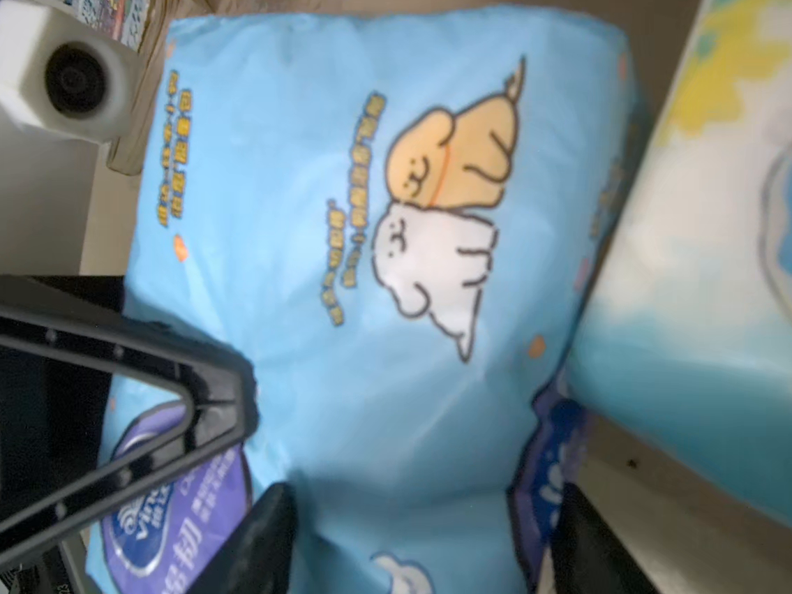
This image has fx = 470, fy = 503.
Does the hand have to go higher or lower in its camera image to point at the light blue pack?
Up.
